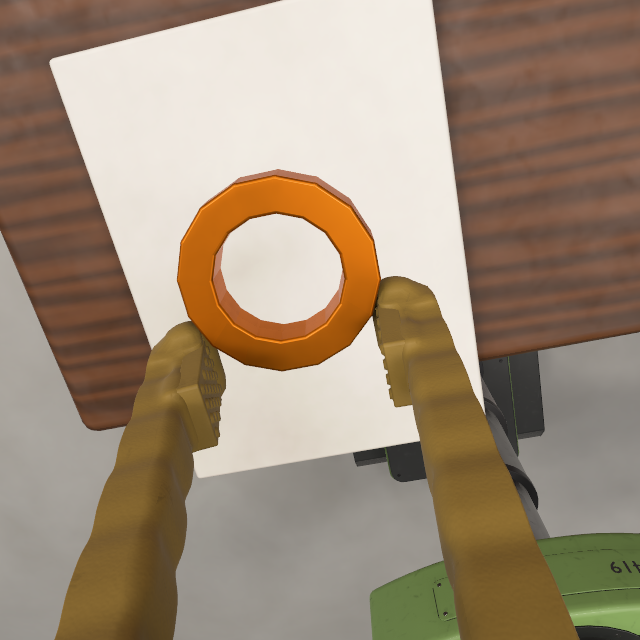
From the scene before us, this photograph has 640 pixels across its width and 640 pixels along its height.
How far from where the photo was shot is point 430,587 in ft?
2.000

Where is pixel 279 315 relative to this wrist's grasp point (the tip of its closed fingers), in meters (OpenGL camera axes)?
(-0.027, 0.010, -0.312)

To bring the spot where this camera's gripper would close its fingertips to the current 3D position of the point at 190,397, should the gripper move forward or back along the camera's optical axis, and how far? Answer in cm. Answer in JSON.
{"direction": "back", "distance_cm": 3.5}

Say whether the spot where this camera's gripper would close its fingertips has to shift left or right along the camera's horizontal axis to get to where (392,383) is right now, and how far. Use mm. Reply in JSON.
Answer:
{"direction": "right", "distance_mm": 25}

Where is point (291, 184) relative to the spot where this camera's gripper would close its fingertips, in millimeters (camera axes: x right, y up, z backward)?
(0, 42, 25)

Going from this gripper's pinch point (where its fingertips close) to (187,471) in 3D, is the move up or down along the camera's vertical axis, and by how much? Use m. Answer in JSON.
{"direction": "down", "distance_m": 0.027}

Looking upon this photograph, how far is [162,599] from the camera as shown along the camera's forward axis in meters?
0.087

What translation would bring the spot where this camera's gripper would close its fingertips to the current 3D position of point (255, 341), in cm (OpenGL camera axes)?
(-1.2, 0.0, 0.8)

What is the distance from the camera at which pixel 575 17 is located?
1.340 feet

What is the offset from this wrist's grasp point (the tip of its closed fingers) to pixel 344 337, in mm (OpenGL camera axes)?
(14, 1, 9)

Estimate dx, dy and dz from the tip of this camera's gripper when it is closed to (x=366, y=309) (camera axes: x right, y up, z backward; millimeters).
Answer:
(20, 9, 12)

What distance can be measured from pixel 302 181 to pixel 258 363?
54mm

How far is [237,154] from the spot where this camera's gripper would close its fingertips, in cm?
30.1

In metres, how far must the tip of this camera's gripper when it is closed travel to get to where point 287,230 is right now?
0.296

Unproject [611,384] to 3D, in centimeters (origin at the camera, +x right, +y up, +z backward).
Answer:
(81.8, -18.1, -159.8)

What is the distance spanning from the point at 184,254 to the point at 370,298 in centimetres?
5.3

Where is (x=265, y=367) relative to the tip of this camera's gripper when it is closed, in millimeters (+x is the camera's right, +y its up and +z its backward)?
(-9, -8, 5)

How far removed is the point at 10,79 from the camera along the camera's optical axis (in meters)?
0.432

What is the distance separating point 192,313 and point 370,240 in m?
0.054

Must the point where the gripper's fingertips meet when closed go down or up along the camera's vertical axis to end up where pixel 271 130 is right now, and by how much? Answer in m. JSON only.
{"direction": "up", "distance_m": 0.149}
